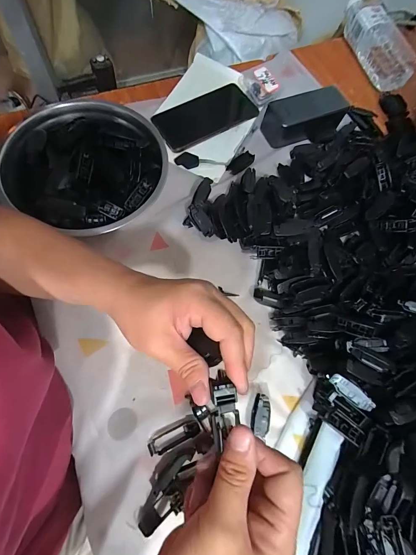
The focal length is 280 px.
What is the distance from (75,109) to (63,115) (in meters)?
0.018

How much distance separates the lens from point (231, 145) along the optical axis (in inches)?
17.36

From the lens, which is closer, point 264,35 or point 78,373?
point 78,373

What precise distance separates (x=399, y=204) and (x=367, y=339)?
0.652 feet

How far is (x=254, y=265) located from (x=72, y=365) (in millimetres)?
253

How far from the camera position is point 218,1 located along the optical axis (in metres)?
0.822

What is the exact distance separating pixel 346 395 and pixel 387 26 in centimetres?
61.1

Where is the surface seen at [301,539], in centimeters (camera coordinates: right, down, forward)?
(8.7, 24.3, 27.3)

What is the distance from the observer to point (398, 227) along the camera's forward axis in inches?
15.34

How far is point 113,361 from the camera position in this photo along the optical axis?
0.334m

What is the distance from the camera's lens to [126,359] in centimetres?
33.7

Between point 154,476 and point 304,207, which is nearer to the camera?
point 154,476

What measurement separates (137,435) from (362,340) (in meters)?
0.271

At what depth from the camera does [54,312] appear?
1.093 ft

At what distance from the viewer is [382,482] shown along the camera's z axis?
0.279 metres

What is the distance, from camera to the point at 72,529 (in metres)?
0.343

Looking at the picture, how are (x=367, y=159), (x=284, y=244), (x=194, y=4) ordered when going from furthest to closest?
(x=194, y=4)
(x=367, y=159)
(x=284, y=244)

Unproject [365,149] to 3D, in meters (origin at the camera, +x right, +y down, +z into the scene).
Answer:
(0.241, -0.197, 0.434)

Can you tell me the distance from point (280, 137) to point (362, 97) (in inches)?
7.90

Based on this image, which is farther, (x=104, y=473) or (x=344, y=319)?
(x=344, y=319)

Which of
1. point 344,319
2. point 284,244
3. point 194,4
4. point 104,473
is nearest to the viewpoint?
point 104,473

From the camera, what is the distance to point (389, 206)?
396mm

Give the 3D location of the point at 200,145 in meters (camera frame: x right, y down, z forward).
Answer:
(-0.012, -0.205, 0.435)
